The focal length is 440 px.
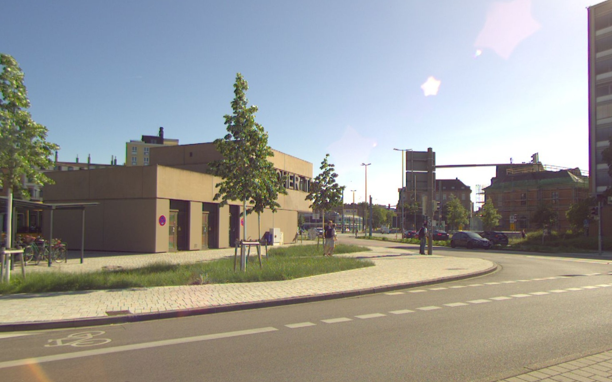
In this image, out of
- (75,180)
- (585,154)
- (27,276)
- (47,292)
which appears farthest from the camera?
(585,154)

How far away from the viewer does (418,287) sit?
10.4 m

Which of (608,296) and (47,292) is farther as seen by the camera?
(47,292)

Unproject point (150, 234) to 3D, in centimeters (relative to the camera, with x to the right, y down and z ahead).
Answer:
(-830, 225, 2288)

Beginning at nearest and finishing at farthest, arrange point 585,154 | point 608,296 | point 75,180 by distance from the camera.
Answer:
point 608,296 → point 75,180 → point 585,154

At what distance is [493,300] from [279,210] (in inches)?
1139

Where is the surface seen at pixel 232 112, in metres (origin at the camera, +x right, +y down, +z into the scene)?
(-2.30, -2.36, 13.74)

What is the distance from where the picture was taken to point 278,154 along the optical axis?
36.8 metres

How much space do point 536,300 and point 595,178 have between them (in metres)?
79.0

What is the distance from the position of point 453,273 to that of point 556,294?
3.97m

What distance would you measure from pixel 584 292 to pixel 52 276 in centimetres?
1249

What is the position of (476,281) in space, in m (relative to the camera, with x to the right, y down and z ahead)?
(4.46, 2.28, 11.42)

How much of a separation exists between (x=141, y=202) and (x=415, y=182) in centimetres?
1594

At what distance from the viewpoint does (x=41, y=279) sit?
10.7 m

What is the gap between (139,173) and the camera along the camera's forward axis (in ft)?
77.0

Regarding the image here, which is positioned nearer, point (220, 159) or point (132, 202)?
point (220, 159)

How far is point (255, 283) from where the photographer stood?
10583 mm

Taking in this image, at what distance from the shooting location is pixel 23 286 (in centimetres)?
1022

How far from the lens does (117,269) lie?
14289mm

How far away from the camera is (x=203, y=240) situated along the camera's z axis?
27.4 meters

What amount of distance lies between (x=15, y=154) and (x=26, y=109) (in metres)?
1.99

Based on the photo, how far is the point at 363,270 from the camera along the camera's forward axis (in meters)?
13.7

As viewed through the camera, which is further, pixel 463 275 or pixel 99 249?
pixel 99 249
